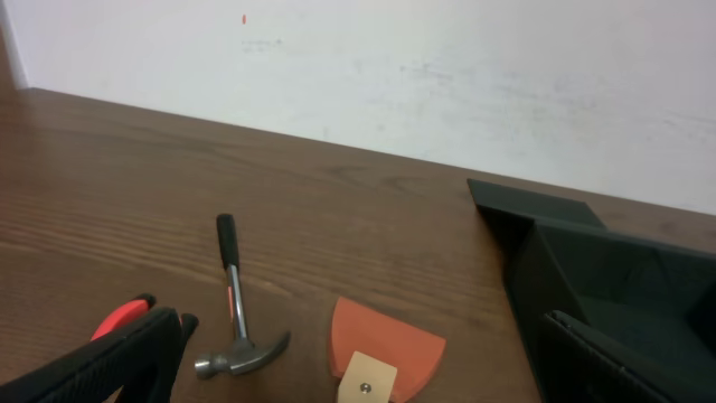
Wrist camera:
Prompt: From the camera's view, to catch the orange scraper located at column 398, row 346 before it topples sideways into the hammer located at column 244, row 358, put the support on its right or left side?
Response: Left.

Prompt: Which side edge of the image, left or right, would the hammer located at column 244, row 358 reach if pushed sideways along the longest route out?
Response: Right.

